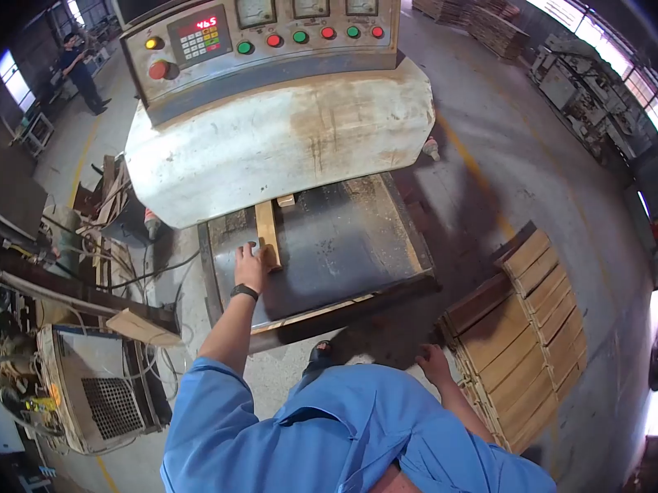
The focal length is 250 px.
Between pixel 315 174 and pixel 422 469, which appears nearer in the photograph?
pixel 422 469

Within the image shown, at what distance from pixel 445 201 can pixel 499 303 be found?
0.927m

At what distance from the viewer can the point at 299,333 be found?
67.8 centimetres

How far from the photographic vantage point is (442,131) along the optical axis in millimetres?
1940

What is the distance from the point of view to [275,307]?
69.6 cm

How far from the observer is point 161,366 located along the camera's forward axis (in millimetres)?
1372

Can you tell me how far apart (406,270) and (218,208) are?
1.868 ft

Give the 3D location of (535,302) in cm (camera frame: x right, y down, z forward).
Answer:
(126.5, 32.5, 113.9)

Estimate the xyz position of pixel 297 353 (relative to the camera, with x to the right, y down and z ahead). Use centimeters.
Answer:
(-19.1, 62.7, 139.5)

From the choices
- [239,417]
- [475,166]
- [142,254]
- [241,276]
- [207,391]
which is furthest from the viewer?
[475,166]

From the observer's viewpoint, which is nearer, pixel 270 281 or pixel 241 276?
pixel 241 276

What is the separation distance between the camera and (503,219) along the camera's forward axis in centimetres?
181.6

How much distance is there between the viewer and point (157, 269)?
158.7 cm

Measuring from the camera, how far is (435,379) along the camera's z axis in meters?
0.540

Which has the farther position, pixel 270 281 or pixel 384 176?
pixel 384 176

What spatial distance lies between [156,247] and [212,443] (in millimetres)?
1903

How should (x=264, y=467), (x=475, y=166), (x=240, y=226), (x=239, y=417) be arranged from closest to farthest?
(x=264, y=467)
(x=239, y=417)
(x=240, y=226)
(x=475, y=166)

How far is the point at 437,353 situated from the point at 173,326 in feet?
5.302

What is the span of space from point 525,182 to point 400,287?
2.354m

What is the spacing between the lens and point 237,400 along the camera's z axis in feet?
0.925

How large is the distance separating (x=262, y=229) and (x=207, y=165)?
0.911 feet

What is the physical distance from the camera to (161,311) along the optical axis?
1.366m

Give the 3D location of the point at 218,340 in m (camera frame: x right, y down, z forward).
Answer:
(-0.209, 0.174, 0.422)
